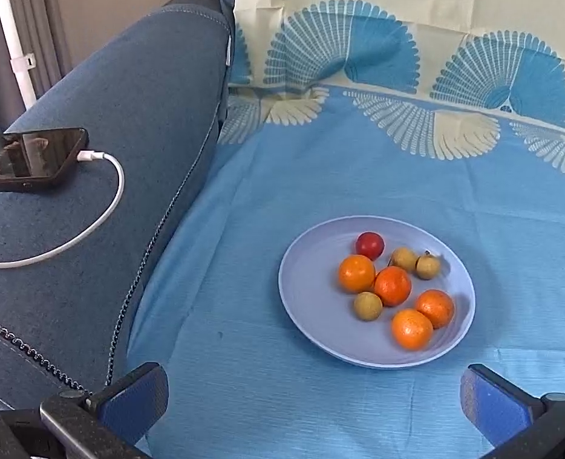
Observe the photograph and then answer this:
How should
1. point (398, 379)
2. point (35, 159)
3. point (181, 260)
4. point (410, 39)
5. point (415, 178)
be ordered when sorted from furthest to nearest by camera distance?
point (410, 39)
point (415, 178)
point (181, 260)
point (398, 379)
point (35, 159)

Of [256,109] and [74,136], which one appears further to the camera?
[256,109]

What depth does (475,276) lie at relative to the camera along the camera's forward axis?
18.05 inches

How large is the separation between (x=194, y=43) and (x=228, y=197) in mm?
248

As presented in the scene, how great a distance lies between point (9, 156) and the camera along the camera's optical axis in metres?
0.33

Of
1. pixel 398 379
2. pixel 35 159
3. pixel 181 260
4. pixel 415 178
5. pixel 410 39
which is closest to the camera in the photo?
pixel 35 159

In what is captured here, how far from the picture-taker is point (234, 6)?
2.200 feet

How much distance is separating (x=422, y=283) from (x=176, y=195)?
28.7 cm

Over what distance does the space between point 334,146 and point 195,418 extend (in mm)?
414

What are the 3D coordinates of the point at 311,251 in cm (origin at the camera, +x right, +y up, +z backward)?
(3.0, -2.2, -46.5)

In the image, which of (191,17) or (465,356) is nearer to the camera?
(465,356)

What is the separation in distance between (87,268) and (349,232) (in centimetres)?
27.9

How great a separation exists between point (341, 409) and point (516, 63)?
2.074 ft

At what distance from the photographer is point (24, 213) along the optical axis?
0.989ft

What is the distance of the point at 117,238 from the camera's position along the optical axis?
36.8 cm

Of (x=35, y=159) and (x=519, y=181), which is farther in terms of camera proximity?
(x=519, y=181)

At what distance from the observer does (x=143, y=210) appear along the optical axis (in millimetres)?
420

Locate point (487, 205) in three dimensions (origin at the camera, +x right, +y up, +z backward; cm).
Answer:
(26.6, 3.5, -54.6)

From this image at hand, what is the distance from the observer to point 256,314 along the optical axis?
1.382ft

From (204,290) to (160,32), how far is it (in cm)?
39.5

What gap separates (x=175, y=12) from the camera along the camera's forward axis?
2.199ft

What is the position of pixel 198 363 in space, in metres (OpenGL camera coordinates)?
(-0.075, -0.116, -0.380)

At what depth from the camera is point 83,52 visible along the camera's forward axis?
950 millimetres
